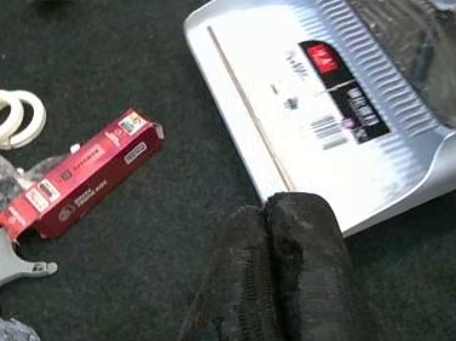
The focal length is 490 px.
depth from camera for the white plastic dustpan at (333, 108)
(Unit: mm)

Somewhere near 388mm.

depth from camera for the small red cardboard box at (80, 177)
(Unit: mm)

Somewhere near 381mm.

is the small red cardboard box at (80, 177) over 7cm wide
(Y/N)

N

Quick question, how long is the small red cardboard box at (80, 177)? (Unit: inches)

close to 5.4in

